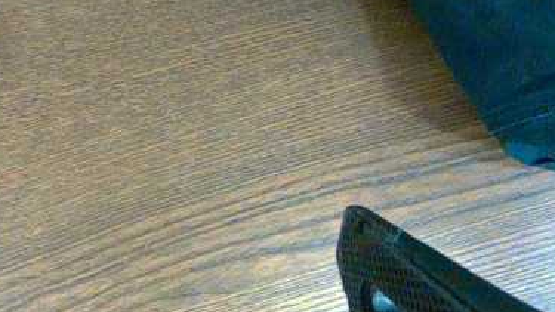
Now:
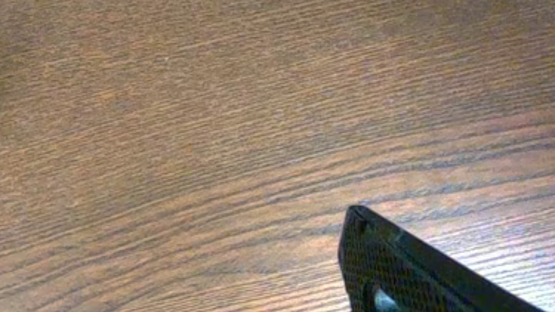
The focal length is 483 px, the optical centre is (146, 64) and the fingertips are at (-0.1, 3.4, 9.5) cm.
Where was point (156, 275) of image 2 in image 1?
[117, 301]
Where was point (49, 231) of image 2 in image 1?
[9, 261]
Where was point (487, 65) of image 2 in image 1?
[426, 84]
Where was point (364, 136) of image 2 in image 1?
[315, 156]
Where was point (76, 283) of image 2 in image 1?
out of view
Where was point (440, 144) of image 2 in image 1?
[385, 161]
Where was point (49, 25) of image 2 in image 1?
[7, 55]
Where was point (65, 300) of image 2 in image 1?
out of view
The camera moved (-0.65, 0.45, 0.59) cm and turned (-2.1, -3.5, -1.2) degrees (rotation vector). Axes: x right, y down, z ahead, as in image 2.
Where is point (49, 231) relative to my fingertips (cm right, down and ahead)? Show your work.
In image 1: (9, 261)
Lens distortion: small
Without the rotation = (9, 261) rotated by (2.1, 3.5, 1.2) degrees = (38, 235)
Disparity in x = 38 - 49 = -11 px
Pixels from centre = 38 - 146 = -108 px
Depth = (focal length × move right - pixels from centre × move ahead) / disparity = (483 × (-0.65) - (-108) × 0.59) / (-11) = (-313.95 - (-63.72)) / (-11) = -250.23 / (-11) = 22.7 cm
Right of the camera = (x - centre x) × depth / focal length = (49 - 146) × 22.7 / 483 = -4.6 cm
Down from the camera = (y - centre y) × depth / focal length = (231 - 64) × 22.7 / 483 = 7.8 cm
Offset = (right, down, depth) - fingertips = (-4.6, 7.8, 22.7) - (-0.1, 3.4, 9.5) = (-4.5, 4.4, 13.2) cm
Between the fingers? no
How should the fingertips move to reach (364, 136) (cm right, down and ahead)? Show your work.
In image 1: (315, 156)
Lens distortion: small, but the parallax is too slight for a reliable depth
Depth by eye ≈ 22.2 cm
Right of the camera = (x - centre x) × depth / focal length = (364 - 146) × 22.2 / 483 = 10.0 cm
Down from the camera = (y - centre y) × depth / focal length = (136 - 64) × 22.2 / 483 = 3.3 cm
Offset = (right, down, depth) - fingertips = (10.0, 3.3, 22.2) - (-0.1, 3.4, 9.5) = (10.1, -0.1, 12.7) cm
Between the fingers? no
